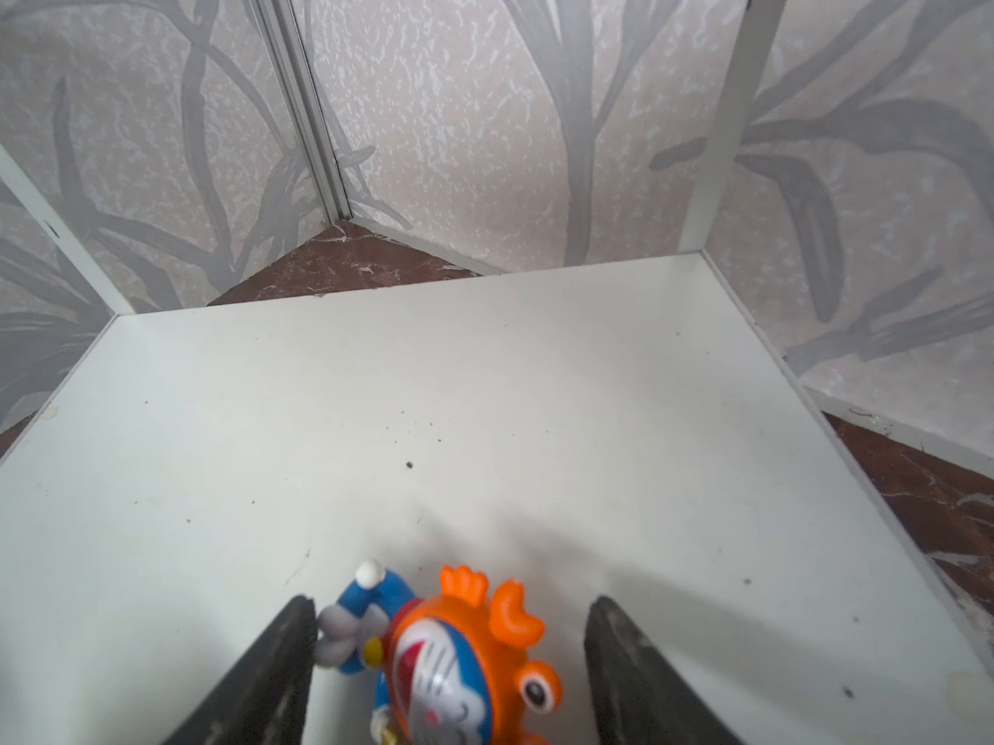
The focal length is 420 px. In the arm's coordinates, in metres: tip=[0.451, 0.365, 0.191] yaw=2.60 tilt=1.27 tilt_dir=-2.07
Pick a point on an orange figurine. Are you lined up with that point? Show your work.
Orange figurine: pixel (465, 665)
Spot straight below the gripper: (440, 615)
Offset right in the picture ~ 0.006 m
Offset up in the picture ~ -0.013 m
Picture right, in the arm's axes = (cos(yaw), sin(yaw)) = (cos(2.60), sin(2.60)) = (-0.857, 0.516)
Picture up, in the arm's axes = (-sin(yaw), cos(yaw)) = (-0.516, -0.857)
Move = offset right * picture right + offset up * picture up = 0.006 * (-0.857, 0.516) + (-0.013) * (-0.516, -0.857) = (0.002, 0.014) m
Target = tip + move = (0.451, 0.365) + (0.002, 0.014) = (0.453, 0.379) m
Length of the move = sqrt(0.002**2 + 0.014**2) = 0.014 m
Lined up (within 0.02 m)? 0.014 < 0.02, so yes
